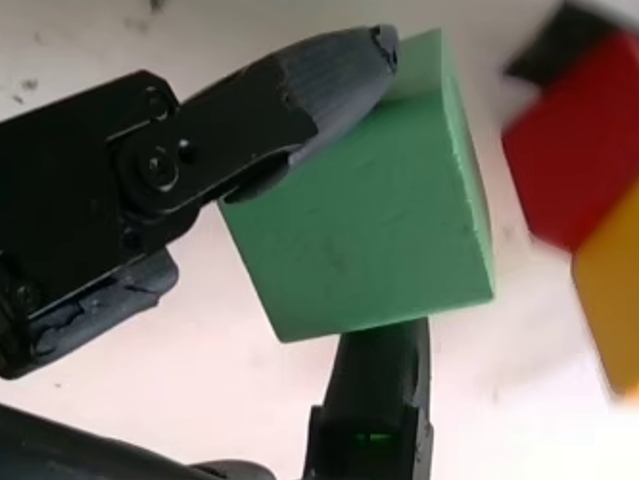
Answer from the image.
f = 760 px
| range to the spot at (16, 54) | 22 centimetres |
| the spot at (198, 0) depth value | 21 centimetres |
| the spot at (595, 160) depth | 22 centimetres |
